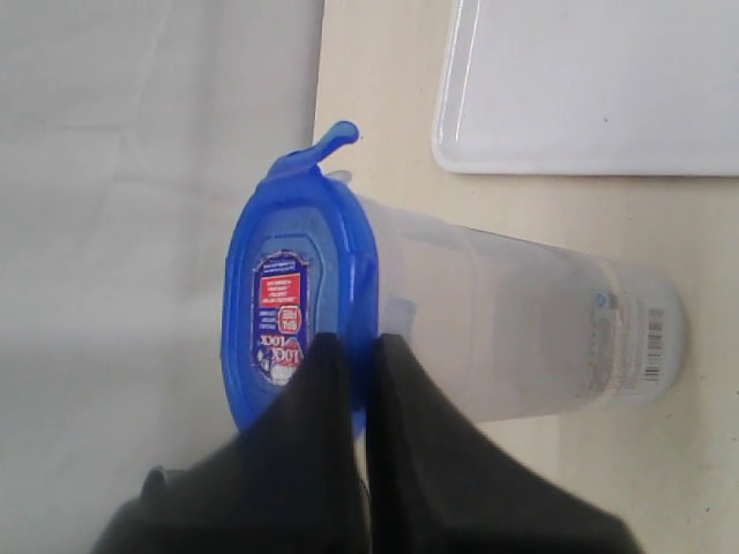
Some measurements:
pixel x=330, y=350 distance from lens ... 0.11 metres
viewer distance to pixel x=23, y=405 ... 0.44 metres
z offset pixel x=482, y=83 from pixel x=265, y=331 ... 0.21 metres
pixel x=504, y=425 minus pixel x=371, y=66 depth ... -0.17 metres
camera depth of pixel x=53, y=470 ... 0.45 metres
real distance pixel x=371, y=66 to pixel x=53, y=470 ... 0.42 metres
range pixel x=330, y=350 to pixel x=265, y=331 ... 0.06 metres
